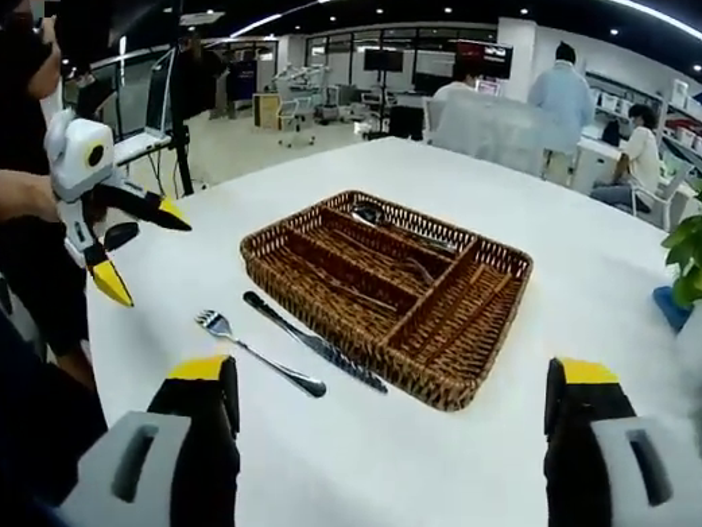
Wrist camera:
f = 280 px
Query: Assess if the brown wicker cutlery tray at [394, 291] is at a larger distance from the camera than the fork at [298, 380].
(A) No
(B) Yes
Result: (B) Yes
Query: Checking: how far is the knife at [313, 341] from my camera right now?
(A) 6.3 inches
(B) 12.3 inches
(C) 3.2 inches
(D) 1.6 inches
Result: (B) 12.3 inches
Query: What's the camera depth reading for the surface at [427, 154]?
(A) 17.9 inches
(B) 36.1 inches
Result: (B) 36.1 inches
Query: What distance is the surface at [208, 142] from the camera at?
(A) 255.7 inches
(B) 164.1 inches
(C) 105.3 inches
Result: (B) 164.1 inches
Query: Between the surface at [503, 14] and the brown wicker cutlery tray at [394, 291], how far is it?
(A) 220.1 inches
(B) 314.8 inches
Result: (A) 220.1 inches
